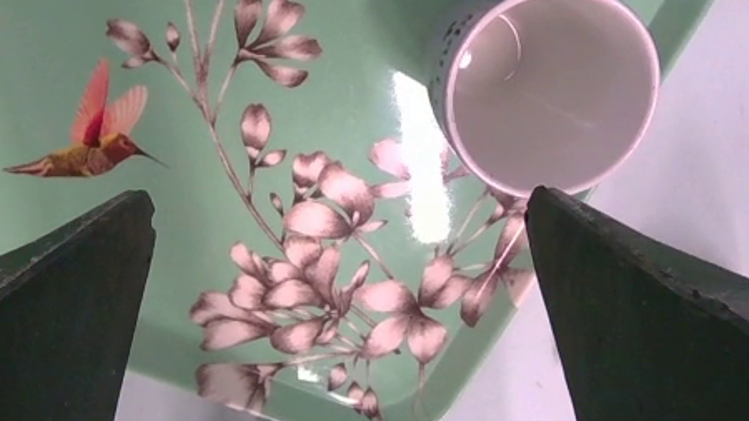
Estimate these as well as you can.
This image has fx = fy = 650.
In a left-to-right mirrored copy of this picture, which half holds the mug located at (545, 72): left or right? left
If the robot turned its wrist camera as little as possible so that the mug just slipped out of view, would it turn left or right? left
